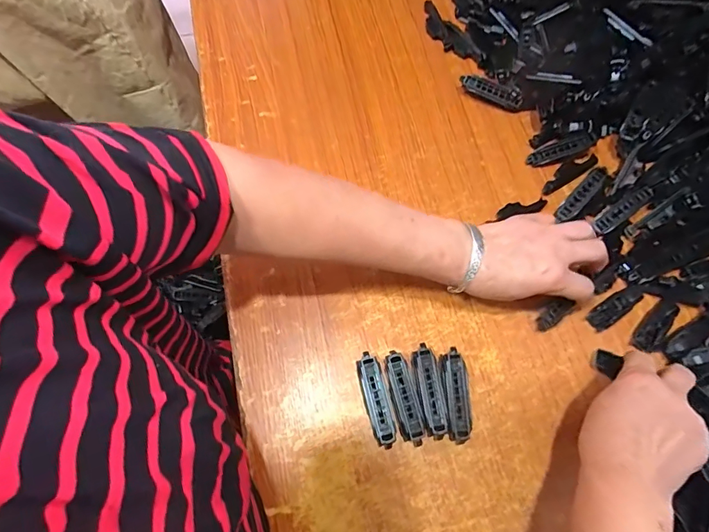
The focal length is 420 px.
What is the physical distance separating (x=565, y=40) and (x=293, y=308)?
47.7 centimetres

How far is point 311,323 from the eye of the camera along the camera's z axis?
416 mm

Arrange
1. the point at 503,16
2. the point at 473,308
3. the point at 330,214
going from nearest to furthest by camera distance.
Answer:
the point at 330,214 < the point at 473,308 < the point at 503,16

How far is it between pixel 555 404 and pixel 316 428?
0.750 feet

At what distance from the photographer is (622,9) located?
496 mm

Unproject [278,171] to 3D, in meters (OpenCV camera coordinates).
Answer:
(-0.053, -0.066, 0.292)

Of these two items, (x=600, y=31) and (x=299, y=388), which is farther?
(x=600, y=31)

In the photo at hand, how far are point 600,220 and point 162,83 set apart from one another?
27.57 inches

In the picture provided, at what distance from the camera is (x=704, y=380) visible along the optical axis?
38.3cm

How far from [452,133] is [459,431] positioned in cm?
33.5

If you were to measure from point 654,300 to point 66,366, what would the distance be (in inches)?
20.06

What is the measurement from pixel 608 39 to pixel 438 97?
21.2 cm

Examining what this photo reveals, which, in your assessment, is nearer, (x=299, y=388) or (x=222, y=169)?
(x=222, y=169)

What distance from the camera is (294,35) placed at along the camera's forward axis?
0.532 metres

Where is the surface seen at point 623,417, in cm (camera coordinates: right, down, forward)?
(20.4, 11.4, 31.4)

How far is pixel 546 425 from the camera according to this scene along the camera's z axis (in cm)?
39.2

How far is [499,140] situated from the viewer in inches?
19.75

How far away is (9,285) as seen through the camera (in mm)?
169

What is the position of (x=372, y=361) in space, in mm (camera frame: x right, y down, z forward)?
(16, 89, 388)

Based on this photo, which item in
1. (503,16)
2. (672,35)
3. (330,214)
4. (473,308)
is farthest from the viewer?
(503,16)

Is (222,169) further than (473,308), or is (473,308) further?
(473,308)

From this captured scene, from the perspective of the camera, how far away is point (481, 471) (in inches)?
14.81

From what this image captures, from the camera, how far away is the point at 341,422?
38.4 cm
